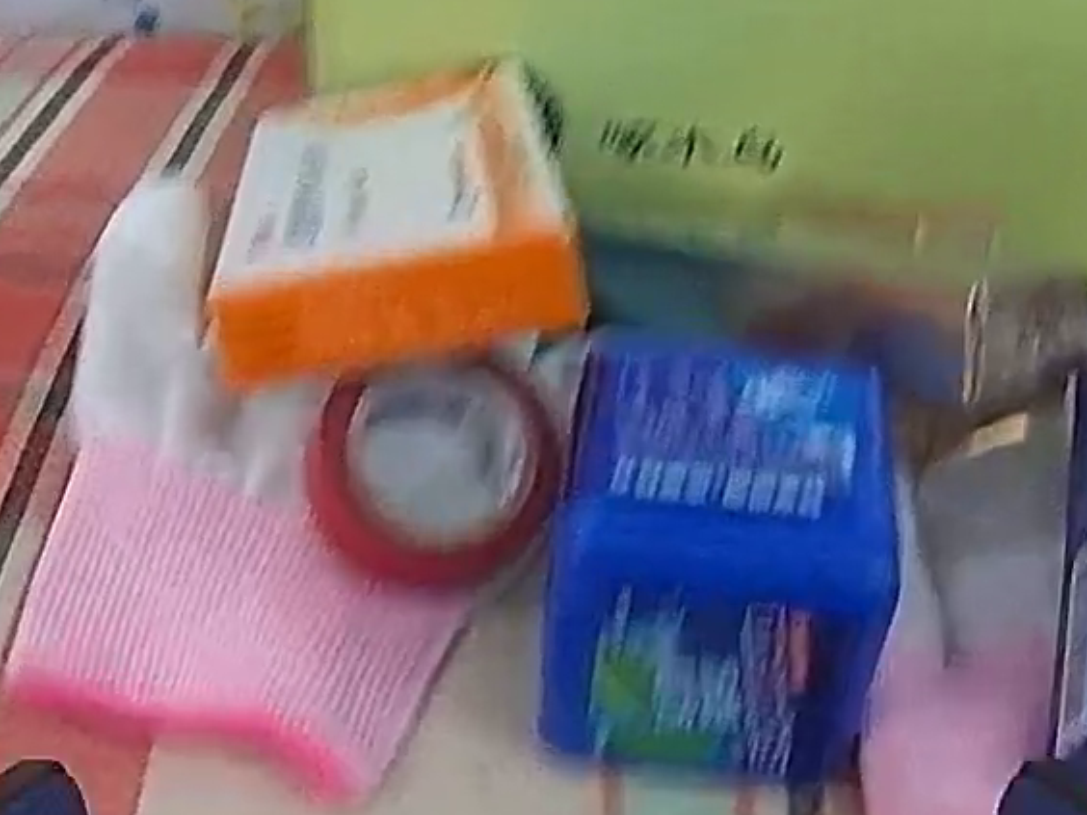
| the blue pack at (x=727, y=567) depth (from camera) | 21.2 cm. |
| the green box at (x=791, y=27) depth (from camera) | 33.5 cm. |
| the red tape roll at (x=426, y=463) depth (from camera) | 27.4 cm. |
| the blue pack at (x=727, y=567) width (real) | 5.3 cm. |
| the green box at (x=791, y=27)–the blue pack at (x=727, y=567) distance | 17.4 cm. |
